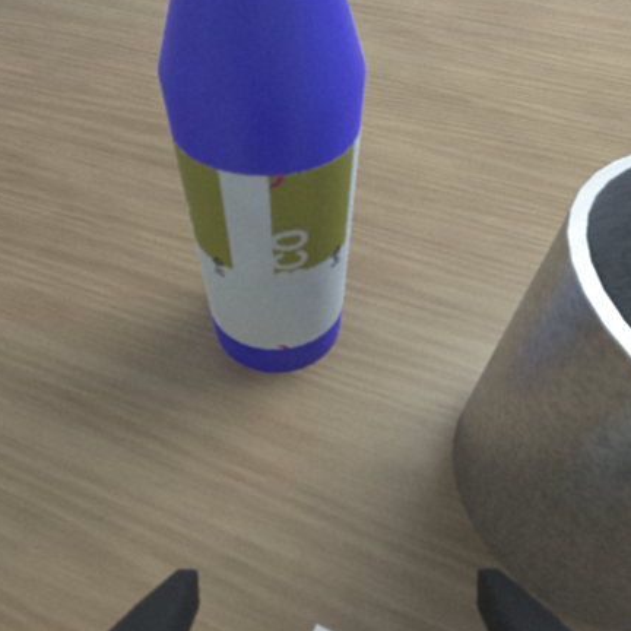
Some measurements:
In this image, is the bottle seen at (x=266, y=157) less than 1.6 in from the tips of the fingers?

no

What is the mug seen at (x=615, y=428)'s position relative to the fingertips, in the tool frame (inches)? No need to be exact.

right by 2, up by 1, back by 0

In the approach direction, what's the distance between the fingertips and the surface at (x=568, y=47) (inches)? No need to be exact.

12

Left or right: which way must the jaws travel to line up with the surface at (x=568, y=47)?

right

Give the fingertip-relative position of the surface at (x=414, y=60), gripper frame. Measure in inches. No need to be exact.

right by 2, up by 8, forward by 11

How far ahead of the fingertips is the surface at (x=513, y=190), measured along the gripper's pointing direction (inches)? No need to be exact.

7

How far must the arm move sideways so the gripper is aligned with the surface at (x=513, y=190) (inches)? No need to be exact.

right by 4

